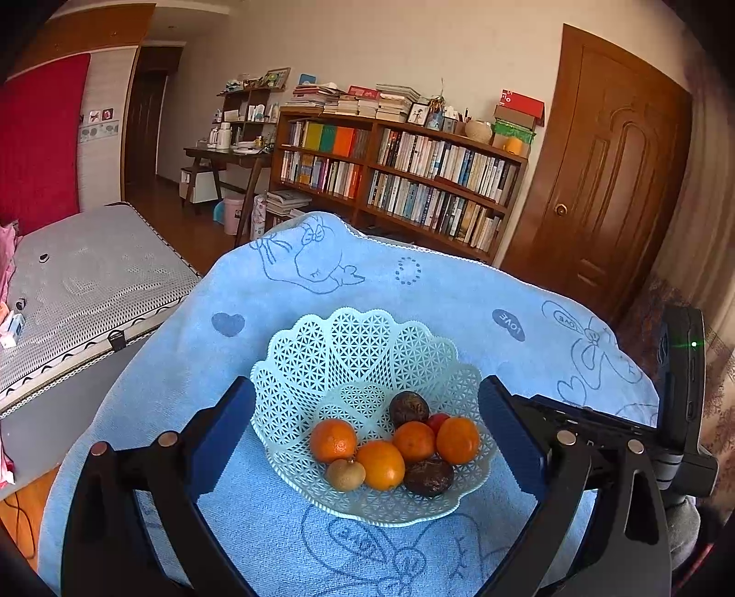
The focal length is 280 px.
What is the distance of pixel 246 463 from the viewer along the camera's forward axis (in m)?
0.180

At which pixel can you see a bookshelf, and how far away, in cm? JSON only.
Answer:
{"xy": [400, 179], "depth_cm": 146.0}

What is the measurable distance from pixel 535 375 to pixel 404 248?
1.130 ft

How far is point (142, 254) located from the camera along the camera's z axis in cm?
101.2

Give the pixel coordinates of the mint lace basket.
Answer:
(354, 349)

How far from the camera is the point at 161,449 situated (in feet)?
0.190

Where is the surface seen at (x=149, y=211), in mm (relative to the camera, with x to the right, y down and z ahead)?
(-2412, -1002, 2368)

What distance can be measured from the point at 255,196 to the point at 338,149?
2.718 ft

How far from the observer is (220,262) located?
0.313 metres

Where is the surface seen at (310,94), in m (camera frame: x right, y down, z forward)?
(-0.352, -1.347, 1.465)

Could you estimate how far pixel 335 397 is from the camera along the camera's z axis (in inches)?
10.58

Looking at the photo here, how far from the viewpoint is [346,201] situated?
1641 mm

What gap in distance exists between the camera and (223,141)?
1.957m

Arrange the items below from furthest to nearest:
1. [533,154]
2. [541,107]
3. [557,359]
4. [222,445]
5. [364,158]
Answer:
[364,158] > [533,154] > [541,107] > [557,359] > [222,445]

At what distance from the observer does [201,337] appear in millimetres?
228

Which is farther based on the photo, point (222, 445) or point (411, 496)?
point (411, 496)

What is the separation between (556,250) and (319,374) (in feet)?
4.953

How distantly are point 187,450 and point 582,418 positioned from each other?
18.8 centimetres

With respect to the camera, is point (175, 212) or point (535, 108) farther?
point (175, 212)
